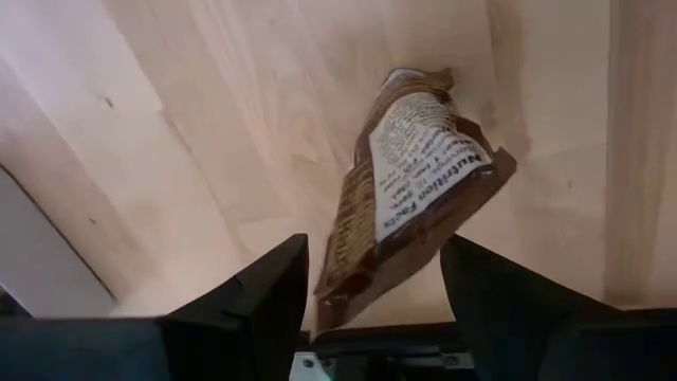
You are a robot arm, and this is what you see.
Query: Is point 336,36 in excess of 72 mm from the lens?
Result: yes
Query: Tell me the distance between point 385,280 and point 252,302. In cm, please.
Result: Roughly 3.8 cm.
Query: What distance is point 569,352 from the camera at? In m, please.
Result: That's 0.053 m.
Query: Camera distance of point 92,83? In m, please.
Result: 0.207 m or so.
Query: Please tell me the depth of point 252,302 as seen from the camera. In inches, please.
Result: That's 2.5 in.
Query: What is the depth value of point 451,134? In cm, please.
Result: About 9.5 cm.
